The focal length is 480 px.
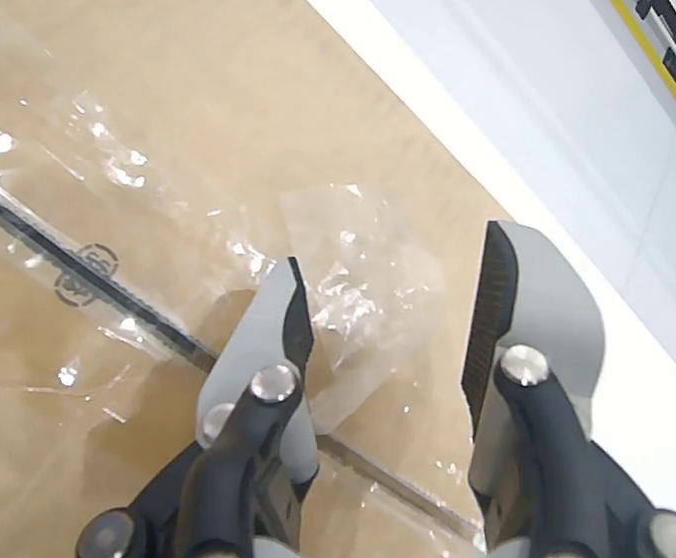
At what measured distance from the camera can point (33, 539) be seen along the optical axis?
4.90 inches

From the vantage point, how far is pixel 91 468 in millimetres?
131

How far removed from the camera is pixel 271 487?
0.084 m

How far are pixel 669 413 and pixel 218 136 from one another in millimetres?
534

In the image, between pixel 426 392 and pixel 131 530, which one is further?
pixel 426 392

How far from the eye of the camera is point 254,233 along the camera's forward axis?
0.507 ft

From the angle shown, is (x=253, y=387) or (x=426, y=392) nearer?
(x=253, y=387)

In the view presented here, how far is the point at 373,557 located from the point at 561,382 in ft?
0.341

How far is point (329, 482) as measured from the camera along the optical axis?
0.506 feet

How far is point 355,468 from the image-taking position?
0.517 ft

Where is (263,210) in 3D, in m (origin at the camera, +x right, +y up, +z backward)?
(-0.023, 0.021, -0.157)

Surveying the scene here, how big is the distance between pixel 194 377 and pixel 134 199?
0.052 metres

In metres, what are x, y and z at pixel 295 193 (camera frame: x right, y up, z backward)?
(-0.014, 0.027, -0.162)

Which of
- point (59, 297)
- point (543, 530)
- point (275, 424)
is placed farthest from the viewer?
point (59, 297)

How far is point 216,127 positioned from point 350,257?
0.195ft

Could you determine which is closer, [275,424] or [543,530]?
[543,530]

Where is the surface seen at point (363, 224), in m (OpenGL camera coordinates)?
(0.009, 0.018, -0.171)

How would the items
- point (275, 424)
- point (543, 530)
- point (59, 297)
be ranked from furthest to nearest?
1. point (59, 297)
2. point (275, 424)
3. point (543, 530)

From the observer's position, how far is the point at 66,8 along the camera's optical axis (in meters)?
0.140

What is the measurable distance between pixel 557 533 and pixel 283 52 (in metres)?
0.162

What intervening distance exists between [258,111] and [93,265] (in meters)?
0.067

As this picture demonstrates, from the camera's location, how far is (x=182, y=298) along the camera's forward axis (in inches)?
5.66

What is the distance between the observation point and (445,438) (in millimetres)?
170
